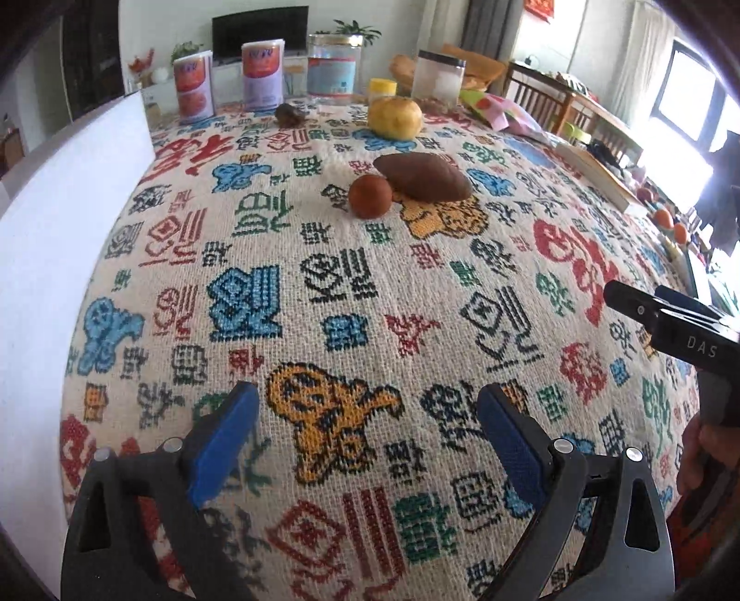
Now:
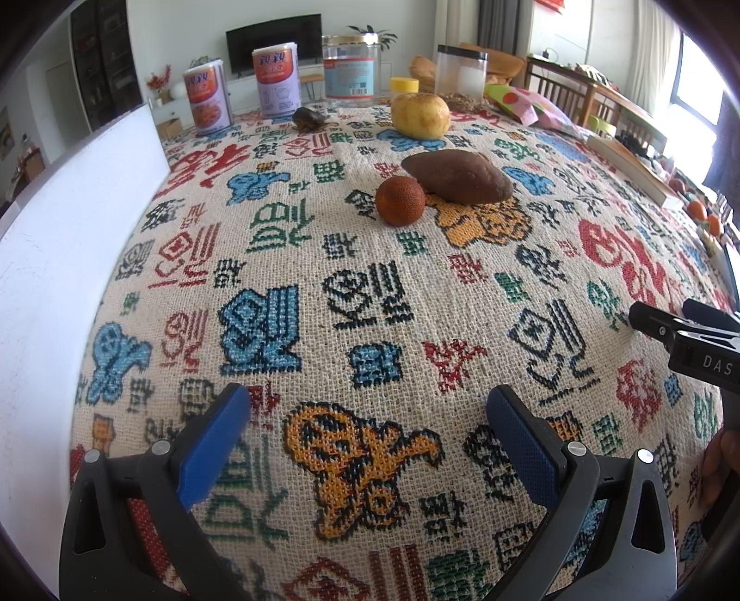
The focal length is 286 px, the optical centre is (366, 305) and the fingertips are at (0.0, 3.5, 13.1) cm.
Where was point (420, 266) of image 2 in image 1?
[385, 253]
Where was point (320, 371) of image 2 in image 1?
[299, 337]
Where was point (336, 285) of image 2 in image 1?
[312, 266]
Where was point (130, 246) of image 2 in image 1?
[118, 227]
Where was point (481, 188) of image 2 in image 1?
[443, 188]
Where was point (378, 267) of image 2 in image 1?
[348, 252]
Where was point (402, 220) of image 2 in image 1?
[371, 213]
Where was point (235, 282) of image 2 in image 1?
[222, 261]
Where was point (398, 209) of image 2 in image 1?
[368, 203]
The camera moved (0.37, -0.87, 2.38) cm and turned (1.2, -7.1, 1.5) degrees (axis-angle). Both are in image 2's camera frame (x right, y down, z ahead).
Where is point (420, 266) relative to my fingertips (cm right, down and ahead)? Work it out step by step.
Same point in image 1: (385, 253)
Lens distortion: small
Corrected for the turn = (385, 253) rotated by (-1.2, 7.1, -1.5) degrees = (420, 257)
Shift in y = 257 - 266 = -9 px, too small to triangulate
Estimated depth ≈ 15.6 cm
Right of the camera = (x - centre x) × depth / focal length = (420 - 366) × 15.6 / 286 = 2.9 cm
Down from the camera = (y - centre y) × depth / focal length = (266 - 305) × 15.6 / 286 = -2.1 cm
Offset = (right, down, depth) - fingertips = (2.9, -2.1, 15.6) - (0.0, 3.5, 13.1) = (2.9, -5.6, 2.5) cm
Would closing now pinch that exact spot? no
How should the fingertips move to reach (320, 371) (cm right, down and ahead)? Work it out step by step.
Same point in image 1: (299, 337)
Lens distortion: small
Corrected for the turn = (299, 337) rotated by (-1.2, 7.1, -1.5) degrees = (336, 344)
Shift in y = 344 - 371 = -27 px
Pixels from centre = 344 - 305 = 39 px
Depth = (focal length × move down - pixels from centre × move ahead) / shift = (286 × (-0.87) - 39 × 2.38) / (-27) = (-248.82 - 92.82) / (-27) = -341.64 / (-27) = 12.7 cm
Right of the camera = (x - centre x) × depth / focal length = (320 - 366) × 12.7 / 286 = -2.0 cm
Down from the camera = (y - centre y) × depth / focal length = (371 - 305) × 12.7 / 286 = 2.9 cm
Offset = (right, down, depth) - fingertips = (-2.0, 2.9, 12.7) - (0.0, 3.5, 13.1) = (-2.0, -0.6, -0.4) cm
Would closing now pinch that exact spot? maybe
